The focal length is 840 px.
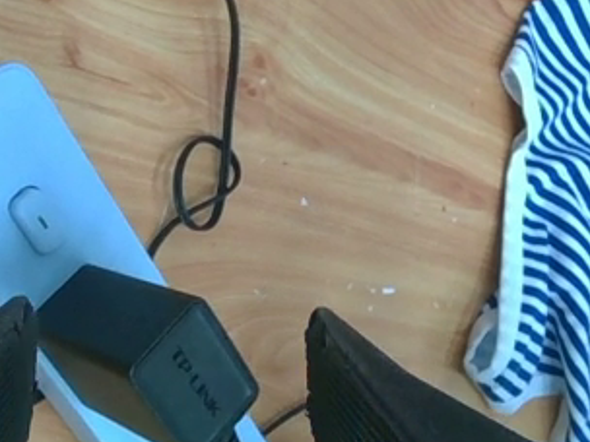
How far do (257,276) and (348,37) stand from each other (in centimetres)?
10.1

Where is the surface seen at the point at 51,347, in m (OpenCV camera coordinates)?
(-0.061, 0.032, 0.204)

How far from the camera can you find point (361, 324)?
1.194ft

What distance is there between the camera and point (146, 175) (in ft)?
0.884

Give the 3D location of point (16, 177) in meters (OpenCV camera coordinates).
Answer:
(-0.071, -0.011, 0.205)

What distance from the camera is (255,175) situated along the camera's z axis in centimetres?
30.6

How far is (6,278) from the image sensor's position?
8.11 inches

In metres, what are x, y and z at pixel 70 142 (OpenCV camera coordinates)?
(-0.059, -0.021, 0.215)

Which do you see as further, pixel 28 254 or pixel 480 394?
pixel 480 394

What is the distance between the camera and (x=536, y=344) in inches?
17.38

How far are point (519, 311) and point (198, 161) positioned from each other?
0.665ft

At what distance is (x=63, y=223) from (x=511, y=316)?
26.3 centimetres

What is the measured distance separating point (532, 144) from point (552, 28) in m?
0.058

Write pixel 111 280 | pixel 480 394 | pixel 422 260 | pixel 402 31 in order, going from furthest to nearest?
pixel 480 394, pixel 422 260, pixel 402 31, pixel 111 280

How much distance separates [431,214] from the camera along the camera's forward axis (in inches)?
15.37

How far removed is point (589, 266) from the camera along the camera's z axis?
45.9 centimetres

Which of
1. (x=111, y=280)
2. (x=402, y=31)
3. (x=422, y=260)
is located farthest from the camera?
(x=422, y=260)

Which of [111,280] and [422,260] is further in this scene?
[422,260]

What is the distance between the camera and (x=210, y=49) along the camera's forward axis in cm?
28.2

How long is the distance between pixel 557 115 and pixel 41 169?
307 millimetres

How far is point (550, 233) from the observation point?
0.454 m

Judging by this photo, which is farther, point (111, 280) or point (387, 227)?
point (387, 227)

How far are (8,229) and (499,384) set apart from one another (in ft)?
0.955
